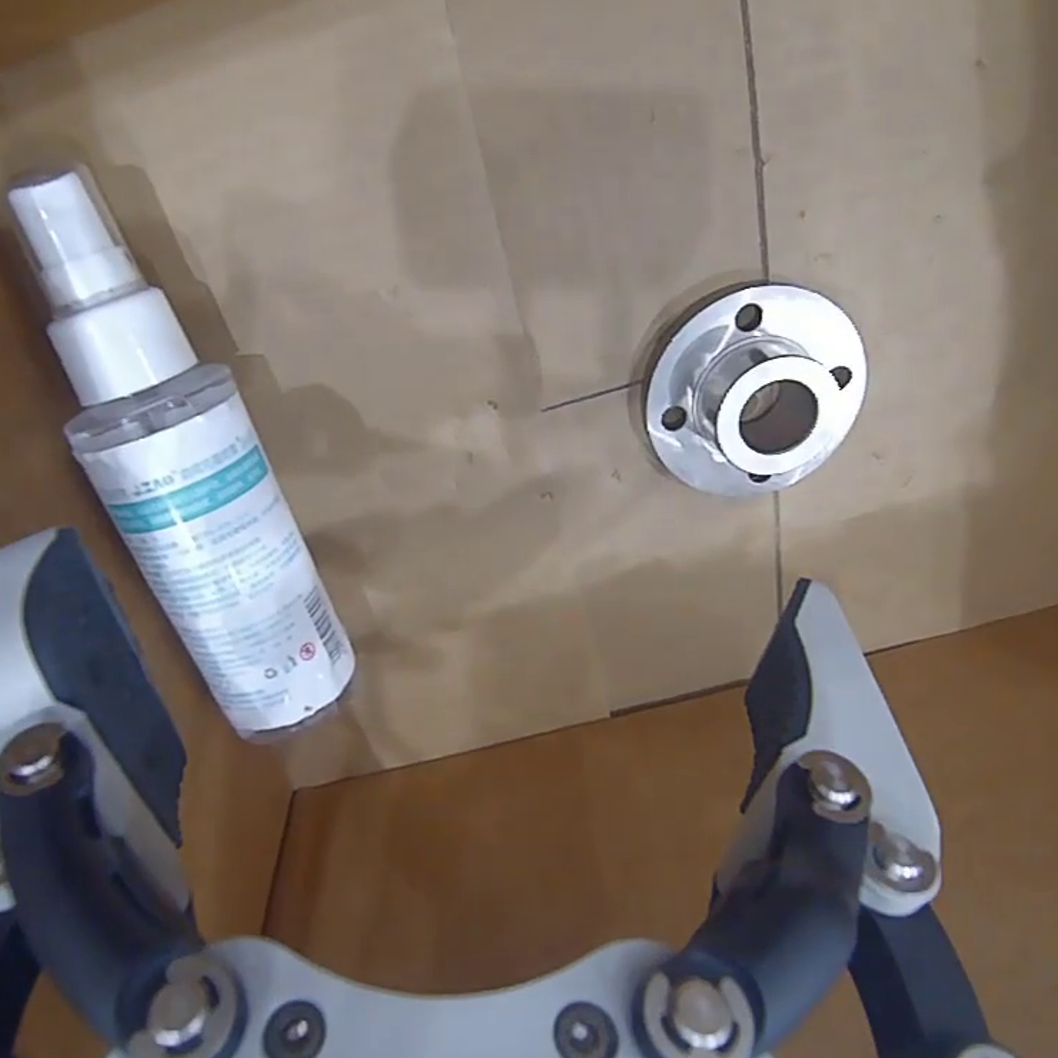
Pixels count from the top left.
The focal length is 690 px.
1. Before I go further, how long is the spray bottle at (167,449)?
5.4 inches.
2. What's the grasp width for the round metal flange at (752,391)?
2.2 inches.
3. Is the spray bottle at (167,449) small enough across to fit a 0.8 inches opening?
No.
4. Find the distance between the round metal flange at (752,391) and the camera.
6.3 inches.
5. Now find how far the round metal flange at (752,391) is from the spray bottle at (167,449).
5.2 inches.
